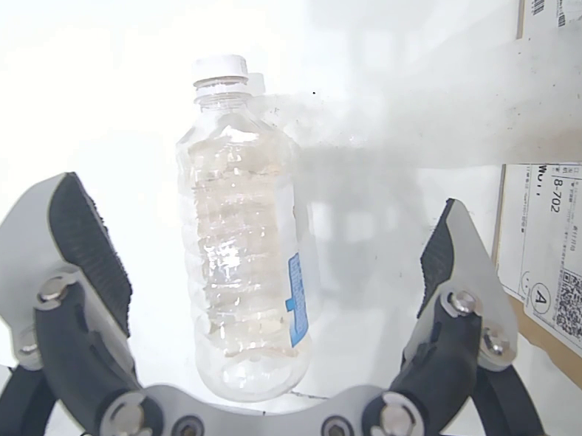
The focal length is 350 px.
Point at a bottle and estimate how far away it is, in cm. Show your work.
Position in the image: (235, 164)
Edge pixels: (226, 55), (255, 400)
Apparent size = sqrt((255 - 226)**2 + (400 - 55)**2) = 346 px
Physical size ~ 18.0 cm
Depth = focal length * physical size / apparent size = 350 * 18.0 / 346 = 18.2 cm
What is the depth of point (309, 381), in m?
0.245
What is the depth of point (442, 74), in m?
0.209
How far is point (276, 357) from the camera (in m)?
0.183
